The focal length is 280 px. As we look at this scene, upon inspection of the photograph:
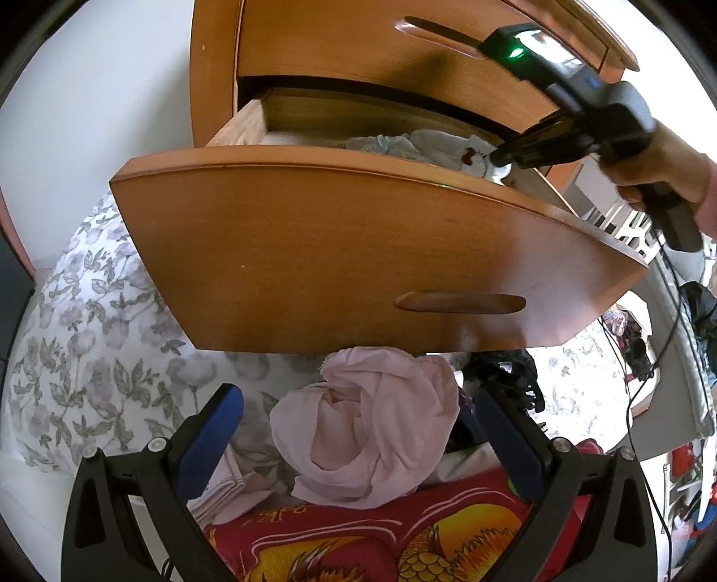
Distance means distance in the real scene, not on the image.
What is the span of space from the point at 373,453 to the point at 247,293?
123 millimetres

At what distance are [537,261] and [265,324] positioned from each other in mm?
167

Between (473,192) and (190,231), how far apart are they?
0.383 ft

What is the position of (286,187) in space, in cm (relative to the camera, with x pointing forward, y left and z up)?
(8.8, 2.5, 4.3)

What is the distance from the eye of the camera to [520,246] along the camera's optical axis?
0.12m

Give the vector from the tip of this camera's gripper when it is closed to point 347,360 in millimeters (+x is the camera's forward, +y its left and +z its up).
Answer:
(59, 7, -1)

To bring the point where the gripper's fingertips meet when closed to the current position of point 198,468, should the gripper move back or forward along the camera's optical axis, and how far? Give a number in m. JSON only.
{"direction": "back", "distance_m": 0.065}

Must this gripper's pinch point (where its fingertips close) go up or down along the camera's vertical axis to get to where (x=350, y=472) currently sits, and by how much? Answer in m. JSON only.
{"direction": "down", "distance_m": 0.066}

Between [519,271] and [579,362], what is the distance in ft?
1.57

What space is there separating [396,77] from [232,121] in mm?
155

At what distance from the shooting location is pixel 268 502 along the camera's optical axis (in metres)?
0.22

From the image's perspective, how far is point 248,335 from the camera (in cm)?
17.4

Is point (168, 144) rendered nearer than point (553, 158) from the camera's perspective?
No

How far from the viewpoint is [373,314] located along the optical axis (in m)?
0.16

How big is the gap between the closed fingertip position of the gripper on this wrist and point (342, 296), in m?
0.04

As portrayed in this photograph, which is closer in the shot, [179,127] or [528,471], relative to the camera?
[528,471]

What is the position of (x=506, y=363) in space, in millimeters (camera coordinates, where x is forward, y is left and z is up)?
(328, -202, -74)

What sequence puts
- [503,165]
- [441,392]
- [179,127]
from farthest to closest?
[179,127] > [503,165] > [441,392]

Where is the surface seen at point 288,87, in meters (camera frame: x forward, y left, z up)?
(0.267, 0.090, 0.295)

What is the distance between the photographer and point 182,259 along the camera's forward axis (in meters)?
0.11

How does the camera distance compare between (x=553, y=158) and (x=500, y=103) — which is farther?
(x=500, y=103)

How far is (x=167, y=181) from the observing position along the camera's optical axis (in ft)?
0.25

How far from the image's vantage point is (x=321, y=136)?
1.031 feet

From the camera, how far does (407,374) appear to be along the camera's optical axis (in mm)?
176

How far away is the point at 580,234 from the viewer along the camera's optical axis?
11.4 cm

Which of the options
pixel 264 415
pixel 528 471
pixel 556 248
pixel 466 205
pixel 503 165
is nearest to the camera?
pixel 528 471
